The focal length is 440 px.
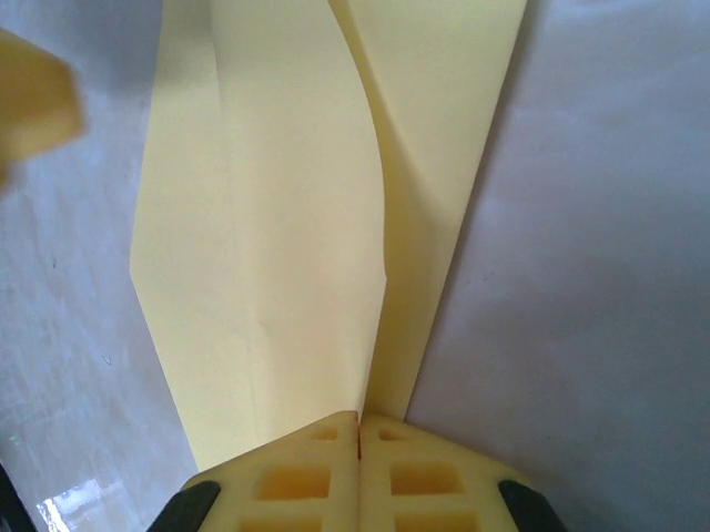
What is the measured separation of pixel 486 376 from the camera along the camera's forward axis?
2.97 inches

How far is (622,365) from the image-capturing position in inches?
2.45

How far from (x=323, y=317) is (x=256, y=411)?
0.123 ft

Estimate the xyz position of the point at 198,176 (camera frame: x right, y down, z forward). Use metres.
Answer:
(-0.043, -0.025, 0.118)

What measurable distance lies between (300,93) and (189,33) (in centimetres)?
4.9

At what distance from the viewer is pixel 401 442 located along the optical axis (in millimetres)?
76

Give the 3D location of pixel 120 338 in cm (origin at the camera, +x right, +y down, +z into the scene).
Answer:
(-8.8, 2.5, 16.3)

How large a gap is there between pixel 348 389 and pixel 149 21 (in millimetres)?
117

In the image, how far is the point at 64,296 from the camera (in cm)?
19.2

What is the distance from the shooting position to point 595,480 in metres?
0.067

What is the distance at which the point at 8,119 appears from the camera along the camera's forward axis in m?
0.088

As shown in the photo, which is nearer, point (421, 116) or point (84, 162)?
point (421, 116)

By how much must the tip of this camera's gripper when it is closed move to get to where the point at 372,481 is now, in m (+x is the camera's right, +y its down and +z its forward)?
(0.002, -0.004, -0.029)

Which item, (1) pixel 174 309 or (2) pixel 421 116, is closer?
(2) pixel 421 116

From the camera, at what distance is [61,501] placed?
23.5 centimetres

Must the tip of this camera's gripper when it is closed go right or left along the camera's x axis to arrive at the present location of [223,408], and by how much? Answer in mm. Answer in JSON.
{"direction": "left", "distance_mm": 38}

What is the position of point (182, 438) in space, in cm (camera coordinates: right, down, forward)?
(-5.7, 5.6, 14.4)

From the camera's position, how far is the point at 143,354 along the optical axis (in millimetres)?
153

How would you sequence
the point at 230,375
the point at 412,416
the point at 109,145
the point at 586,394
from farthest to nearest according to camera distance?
the point at 109,145 → the point at 230,375 → the point at 412,416 → the point at 586,394

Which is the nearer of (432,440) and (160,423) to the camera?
(432,440)

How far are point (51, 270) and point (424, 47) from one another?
0.199 m

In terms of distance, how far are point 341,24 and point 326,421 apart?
0.075m

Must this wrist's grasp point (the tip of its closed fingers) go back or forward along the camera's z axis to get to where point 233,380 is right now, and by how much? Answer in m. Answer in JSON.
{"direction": "forward", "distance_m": 0.026}

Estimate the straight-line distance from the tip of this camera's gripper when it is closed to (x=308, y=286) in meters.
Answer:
0.034

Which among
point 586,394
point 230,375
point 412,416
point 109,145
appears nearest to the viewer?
point 586,394

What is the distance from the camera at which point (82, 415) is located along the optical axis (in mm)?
198

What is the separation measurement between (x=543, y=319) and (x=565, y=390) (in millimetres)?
12
